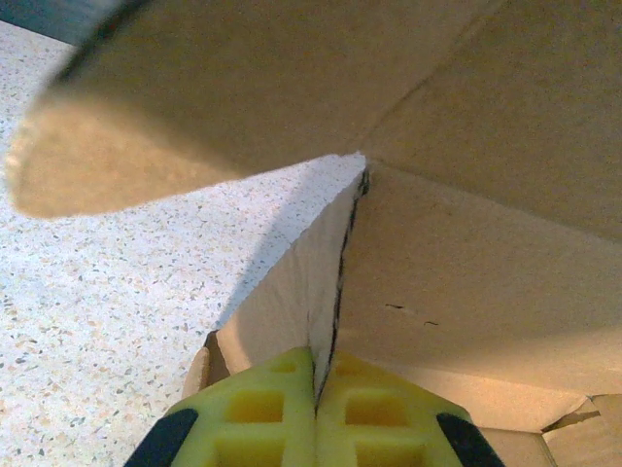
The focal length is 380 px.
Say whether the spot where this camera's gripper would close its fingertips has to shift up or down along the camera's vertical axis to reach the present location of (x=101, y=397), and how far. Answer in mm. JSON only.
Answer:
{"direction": "down", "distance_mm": 54}

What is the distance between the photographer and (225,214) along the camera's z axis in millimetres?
329

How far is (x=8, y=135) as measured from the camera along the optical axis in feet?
0.977

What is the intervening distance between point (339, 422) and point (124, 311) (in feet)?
0.710

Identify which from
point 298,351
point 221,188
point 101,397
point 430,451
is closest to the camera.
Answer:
point 430,451

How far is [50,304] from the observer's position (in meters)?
0.224

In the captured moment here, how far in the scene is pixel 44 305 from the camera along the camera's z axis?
222 mm

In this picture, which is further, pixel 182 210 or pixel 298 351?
pixel 182 210

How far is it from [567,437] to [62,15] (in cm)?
60.9

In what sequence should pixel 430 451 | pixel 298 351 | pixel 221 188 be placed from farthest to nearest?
pixel 221 188 → pixel 298 351 → pixel 430 451

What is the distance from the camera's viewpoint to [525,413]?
274mm

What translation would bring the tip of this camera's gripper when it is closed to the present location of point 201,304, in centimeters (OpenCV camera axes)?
(-7.7, 1.5, 16.9)

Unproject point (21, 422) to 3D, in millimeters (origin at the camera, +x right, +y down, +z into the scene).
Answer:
(-140, 92, 182)

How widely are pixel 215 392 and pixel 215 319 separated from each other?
197 mm

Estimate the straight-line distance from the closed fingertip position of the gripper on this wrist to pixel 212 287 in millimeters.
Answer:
196

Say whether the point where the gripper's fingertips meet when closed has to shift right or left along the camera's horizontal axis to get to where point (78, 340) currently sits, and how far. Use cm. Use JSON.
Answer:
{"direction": "left", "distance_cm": 13.6}

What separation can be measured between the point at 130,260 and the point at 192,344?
7.7 centimetres

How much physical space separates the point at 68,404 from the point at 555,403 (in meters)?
0.317

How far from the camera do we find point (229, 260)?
29.7 centimetres

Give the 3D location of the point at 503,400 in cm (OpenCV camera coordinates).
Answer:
(13.4, 11.6, 25.9)

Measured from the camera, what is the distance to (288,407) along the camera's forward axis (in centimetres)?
6.5

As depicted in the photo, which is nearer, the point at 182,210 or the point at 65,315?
the point at 65,315

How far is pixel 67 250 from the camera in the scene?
0.251 meters

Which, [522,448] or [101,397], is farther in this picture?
[522,448]

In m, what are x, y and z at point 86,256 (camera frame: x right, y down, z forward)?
(-0.152, 0.016, 0.253)

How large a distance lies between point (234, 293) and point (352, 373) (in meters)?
0.212

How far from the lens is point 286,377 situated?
0.245 ft
